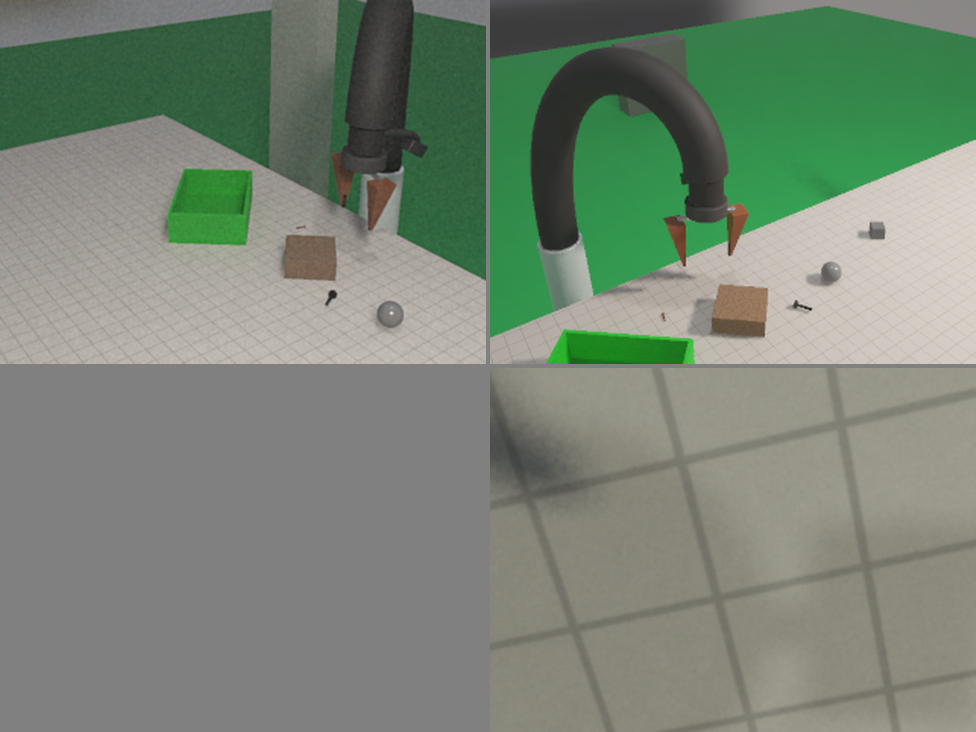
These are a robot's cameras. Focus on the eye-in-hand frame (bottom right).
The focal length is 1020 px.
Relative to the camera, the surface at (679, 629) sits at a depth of 193 millimetres.
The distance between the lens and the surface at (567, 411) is 173 millimetres.
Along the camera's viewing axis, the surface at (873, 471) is 180 millimetres out.
